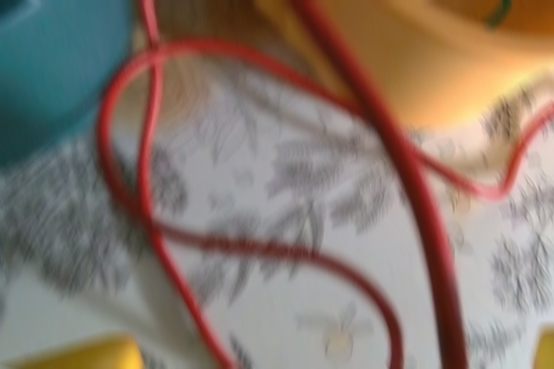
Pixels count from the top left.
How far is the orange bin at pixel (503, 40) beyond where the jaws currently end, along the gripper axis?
19 mm
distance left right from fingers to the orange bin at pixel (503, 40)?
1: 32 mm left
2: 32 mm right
2: 32 mm right
